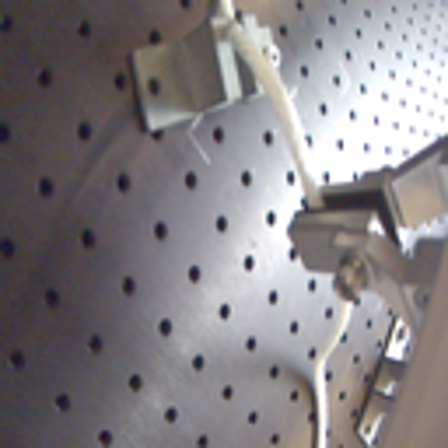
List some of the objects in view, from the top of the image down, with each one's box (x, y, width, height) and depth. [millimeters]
metal bracket: [130, 14, 143, 119]; 168 mm
metal bracket: [357, 318, 53, 130]; 273 mm

